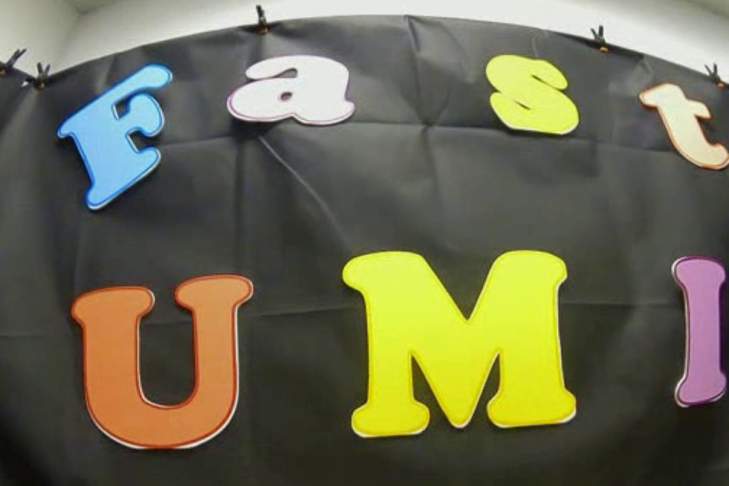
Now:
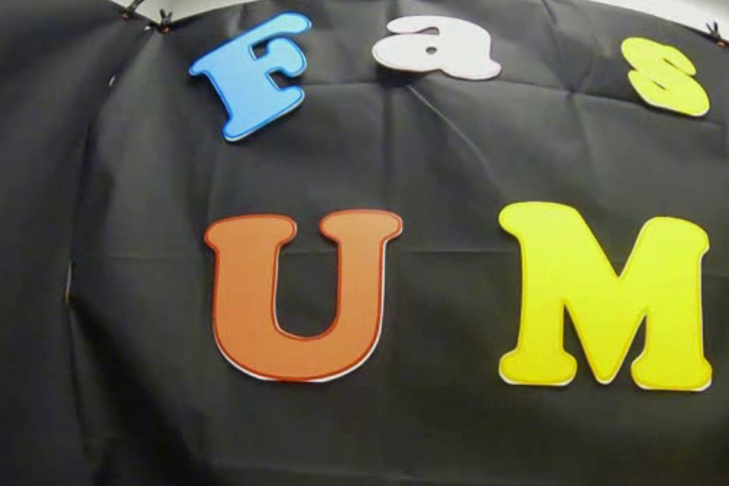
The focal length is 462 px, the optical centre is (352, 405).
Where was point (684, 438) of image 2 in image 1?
[557, 467]
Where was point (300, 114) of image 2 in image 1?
[156, 178]
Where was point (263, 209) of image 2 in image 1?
[123, 280]
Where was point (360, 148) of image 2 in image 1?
[213, 208]
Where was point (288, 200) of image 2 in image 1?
[147, 268]
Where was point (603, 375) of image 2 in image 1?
[458, 419]
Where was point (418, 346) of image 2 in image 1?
[275, 406]
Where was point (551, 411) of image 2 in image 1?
[412, 457]
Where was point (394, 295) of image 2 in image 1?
[248, 359]
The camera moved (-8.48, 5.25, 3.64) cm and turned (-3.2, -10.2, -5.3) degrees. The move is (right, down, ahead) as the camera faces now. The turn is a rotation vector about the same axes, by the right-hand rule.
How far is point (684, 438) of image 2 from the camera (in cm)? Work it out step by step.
Match in image 1: (557, 467)
Lens distortion: too large to triangulate
Depth by eye ≈ 55.8 cm
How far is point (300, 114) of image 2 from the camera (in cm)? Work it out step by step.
Match in image 1: (156, 178)
Lens distortion: too large to triangulate
Depth by eye ≈ 62.7 cm
